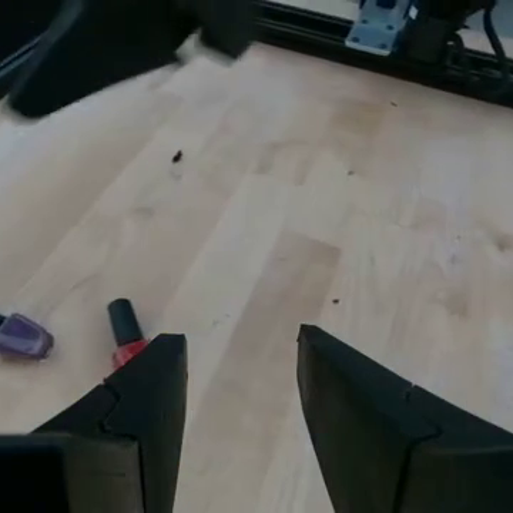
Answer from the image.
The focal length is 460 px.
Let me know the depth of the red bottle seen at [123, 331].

Roughly 27.2 centimetres

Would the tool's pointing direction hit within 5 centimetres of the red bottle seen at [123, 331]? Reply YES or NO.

NO

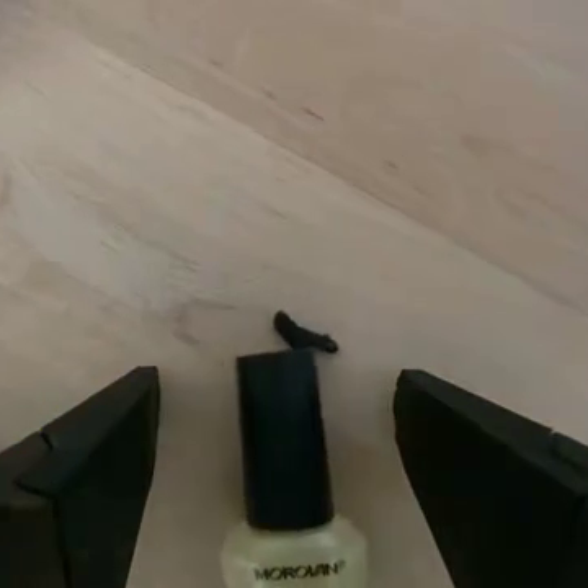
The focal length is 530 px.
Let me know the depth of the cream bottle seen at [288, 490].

Roughly 9.1 centimetres

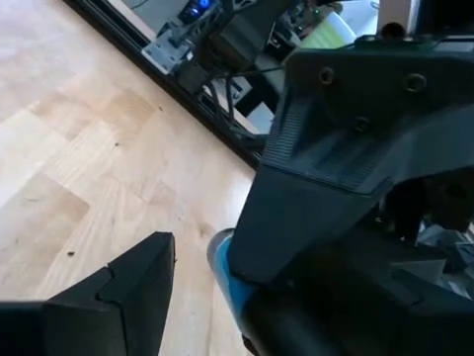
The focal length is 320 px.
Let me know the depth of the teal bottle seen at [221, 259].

Roughly 8.3 centimetres

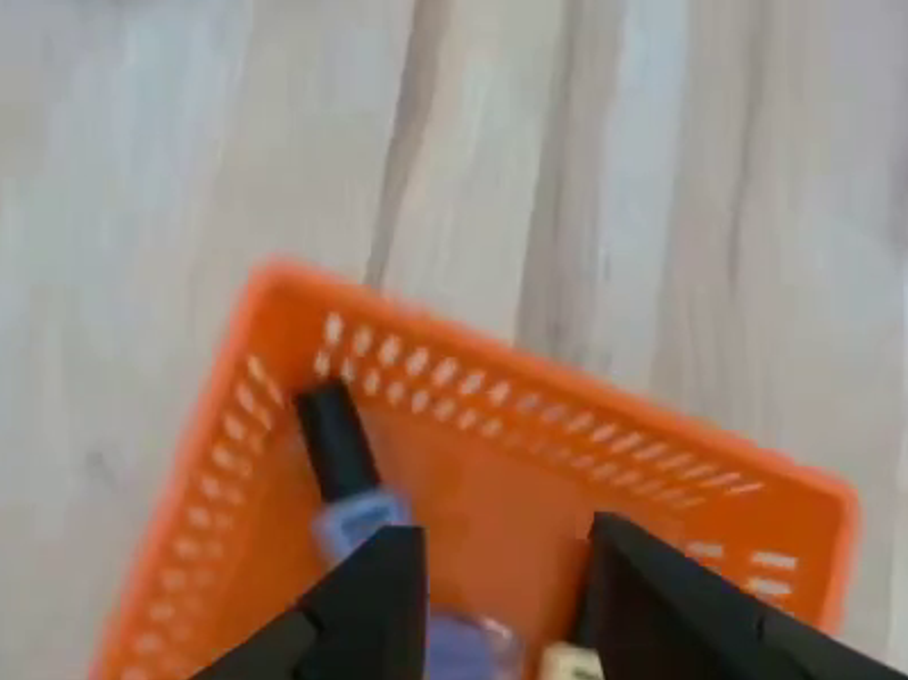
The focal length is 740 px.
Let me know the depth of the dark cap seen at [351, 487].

Roughly 18.6 centimetres

